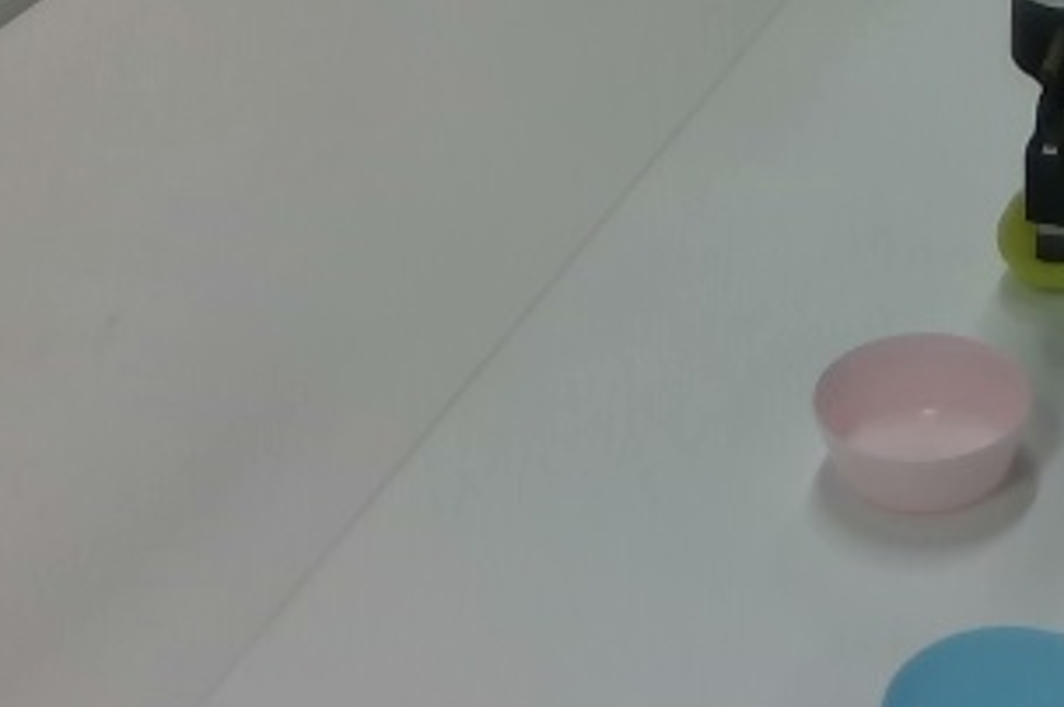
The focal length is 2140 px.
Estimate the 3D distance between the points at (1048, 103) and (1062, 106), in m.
0.008
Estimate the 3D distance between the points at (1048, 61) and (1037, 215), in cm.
9.1
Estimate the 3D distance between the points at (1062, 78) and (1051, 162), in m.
0.05
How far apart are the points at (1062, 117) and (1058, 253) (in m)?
0.09
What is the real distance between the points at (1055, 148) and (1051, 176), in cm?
1.7
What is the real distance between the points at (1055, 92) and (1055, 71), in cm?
1.3
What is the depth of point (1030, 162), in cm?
117.2
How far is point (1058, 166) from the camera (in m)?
1.17
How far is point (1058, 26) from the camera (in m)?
1.15
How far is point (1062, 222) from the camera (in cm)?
120.1
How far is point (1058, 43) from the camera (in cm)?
115.3
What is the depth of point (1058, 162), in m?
1.17
